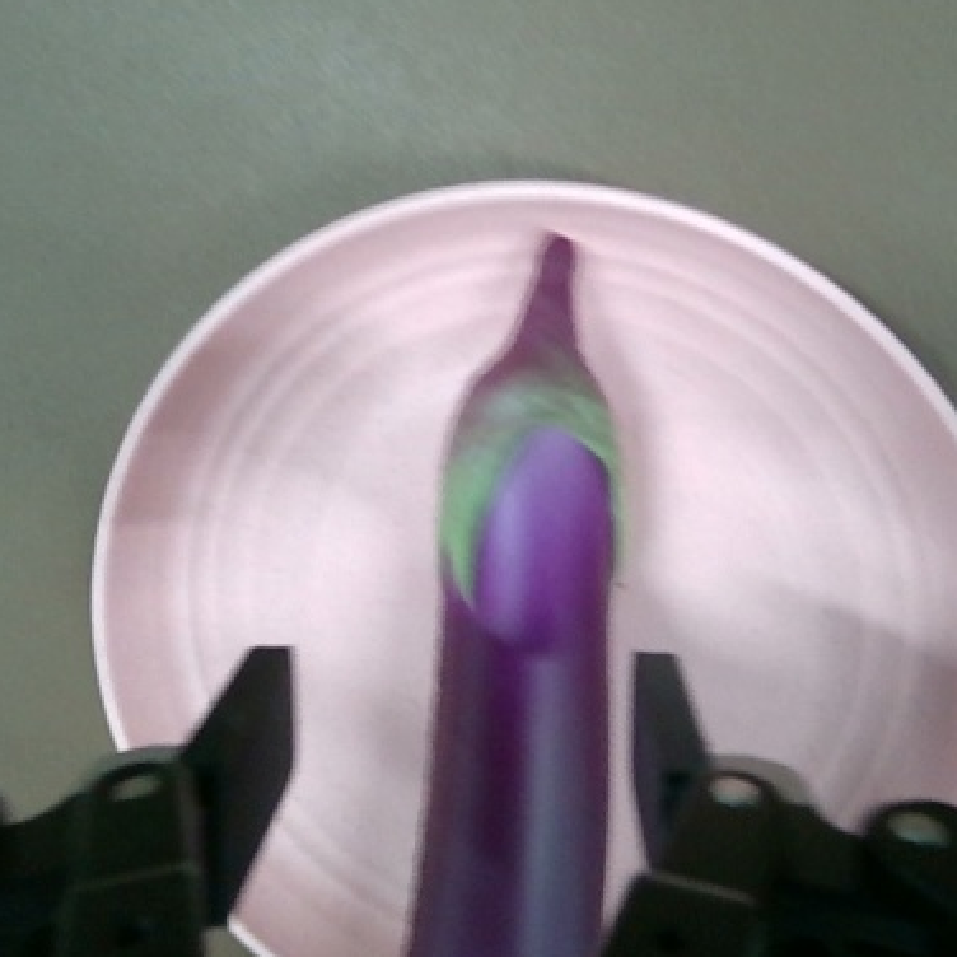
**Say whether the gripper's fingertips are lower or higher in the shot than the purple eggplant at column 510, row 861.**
higher

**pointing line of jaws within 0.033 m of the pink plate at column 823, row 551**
no

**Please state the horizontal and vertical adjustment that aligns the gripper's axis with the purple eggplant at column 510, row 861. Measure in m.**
0.008 m to the right, then 0.027 m down

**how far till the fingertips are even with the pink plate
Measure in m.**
roughly 0.047 m

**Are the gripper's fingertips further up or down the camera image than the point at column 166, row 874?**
up

